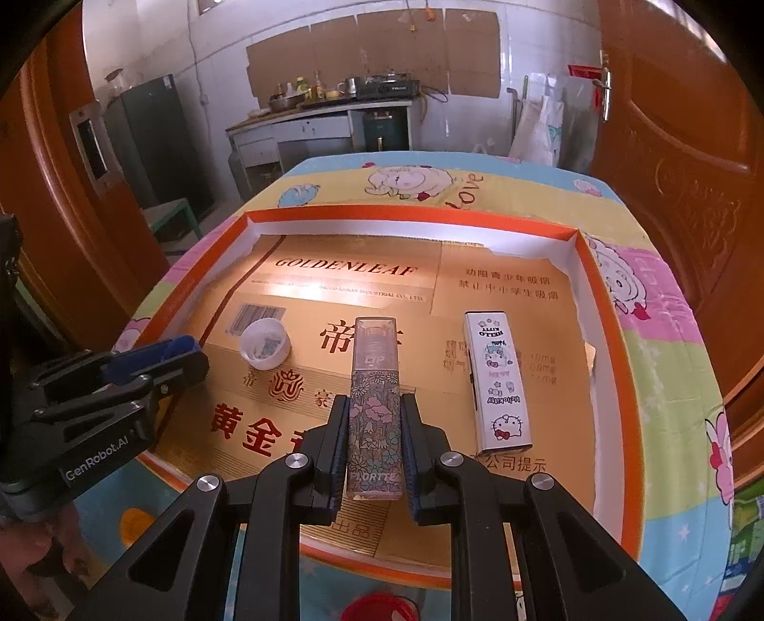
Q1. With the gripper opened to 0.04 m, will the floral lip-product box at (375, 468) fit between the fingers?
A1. Yep.

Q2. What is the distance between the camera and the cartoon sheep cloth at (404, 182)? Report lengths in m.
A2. 0.325 m or so.

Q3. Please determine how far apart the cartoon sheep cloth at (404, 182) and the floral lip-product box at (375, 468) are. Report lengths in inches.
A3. Approximately 12.8 in.

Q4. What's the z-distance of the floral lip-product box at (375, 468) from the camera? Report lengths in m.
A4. 0.092 m from the camera.

